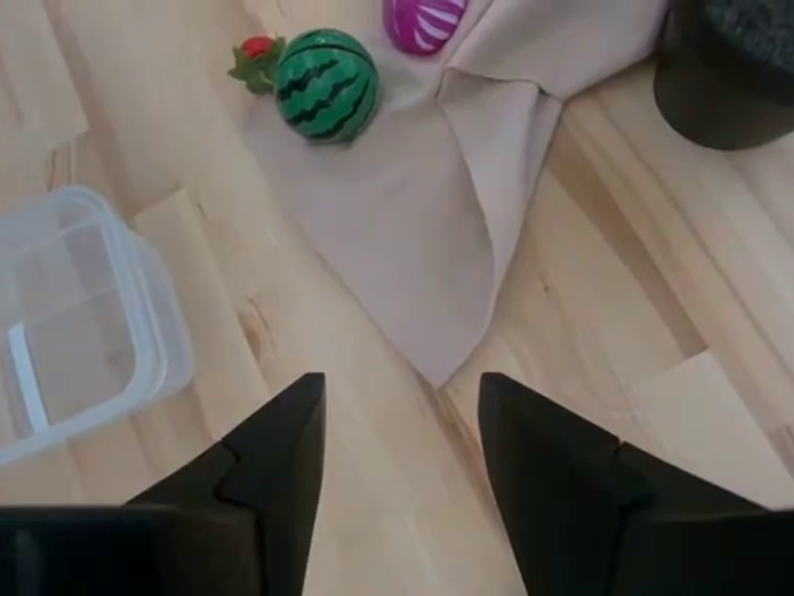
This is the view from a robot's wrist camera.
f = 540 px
Based on the wrist camera, what up or down move of the end effector aligns it with the striped green watermelon seen at (x=325, y=72)? (in millimeters) up: 70 mm
Is the striped green watermelon seen at (x=325, y=72) left or right of the gripper, and by how much? (in millimeters) left: 30 mm
Looking at this wrist-camera photo, should the end effector go up or down to be pointed right at the small strawberry seen at (x=258, y=52)? up
Sideways distance, fingertips to the small strawberry seen at (x=258, y=52)? (in millimeters) left: 75 mm
What advance is still needed to bring the fingertips level with the small strawberry seen at (x=258, y=52)? (in millimeters) 275 mm
how far is the beige cloth seen at (x=406, y=201) away from the gripper tips
(in millimeters) 234 mm
